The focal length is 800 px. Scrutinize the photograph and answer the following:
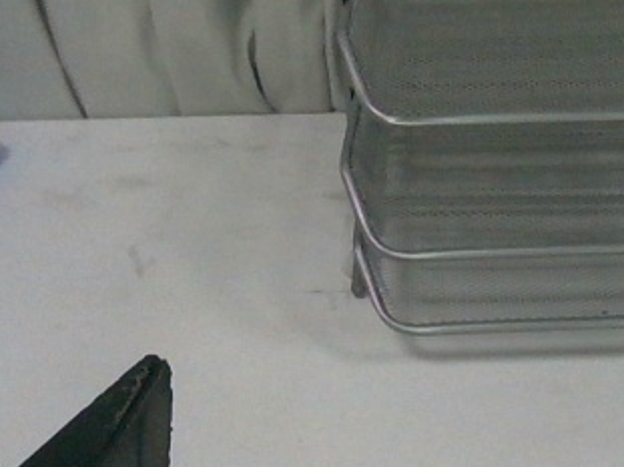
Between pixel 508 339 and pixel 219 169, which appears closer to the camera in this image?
pixel 508 339

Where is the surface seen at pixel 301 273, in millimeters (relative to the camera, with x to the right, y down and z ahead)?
(-6, 28, 571)

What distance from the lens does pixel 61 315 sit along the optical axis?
55.8 centimetres

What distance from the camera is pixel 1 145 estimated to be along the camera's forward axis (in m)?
0.77

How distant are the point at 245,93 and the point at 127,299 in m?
0.26

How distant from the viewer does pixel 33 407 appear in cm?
49.0

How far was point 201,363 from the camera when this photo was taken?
50.6 centimetres

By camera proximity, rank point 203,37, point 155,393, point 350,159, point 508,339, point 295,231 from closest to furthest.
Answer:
point 155,393 → point 350,159 → point 508,339 → point 295,231 → point 203,37

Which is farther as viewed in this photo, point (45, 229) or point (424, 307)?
point (45, 229)

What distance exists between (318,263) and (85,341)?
16.2 centimetres

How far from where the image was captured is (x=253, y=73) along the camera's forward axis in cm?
72.4

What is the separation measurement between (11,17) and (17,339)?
0.32m

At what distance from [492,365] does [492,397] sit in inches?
1.04

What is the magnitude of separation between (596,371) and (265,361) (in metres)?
0.20

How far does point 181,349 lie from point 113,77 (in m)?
0.34

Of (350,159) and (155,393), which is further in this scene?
(350,159)

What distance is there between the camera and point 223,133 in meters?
0.75

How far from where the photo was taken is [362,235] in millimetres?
450

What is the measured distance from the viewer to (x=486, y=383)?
1.535ft

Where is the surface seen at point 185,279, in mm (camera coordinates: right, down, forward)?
(-87, 31, 577)

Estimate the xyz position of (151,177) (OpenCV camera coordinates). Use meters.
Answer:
(-0.135, -0.049, 0.697)

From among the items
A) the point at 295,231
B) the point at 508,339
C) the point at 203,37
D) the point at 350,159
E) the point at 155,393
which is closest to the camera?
the point at 155,393

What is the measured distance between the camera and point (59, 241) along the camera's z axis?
2.065ft
